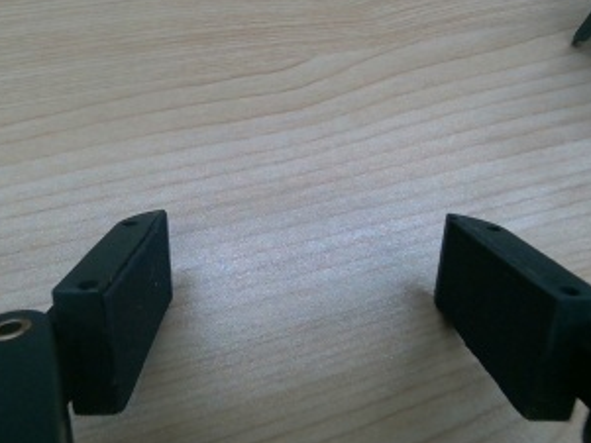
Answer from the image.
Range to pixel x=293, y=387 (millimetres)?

~99 millimetres

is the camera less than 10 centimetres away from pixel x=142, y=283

yes

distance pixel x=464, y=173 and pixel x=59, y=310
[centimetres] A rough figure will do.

~11 centimetres

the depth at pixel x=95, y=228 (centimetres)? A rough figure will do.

~11 centimetres

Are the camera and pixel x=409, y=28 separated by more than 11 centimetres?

yes

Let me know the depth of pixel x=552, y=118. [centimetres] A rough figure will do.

~14 centimetres

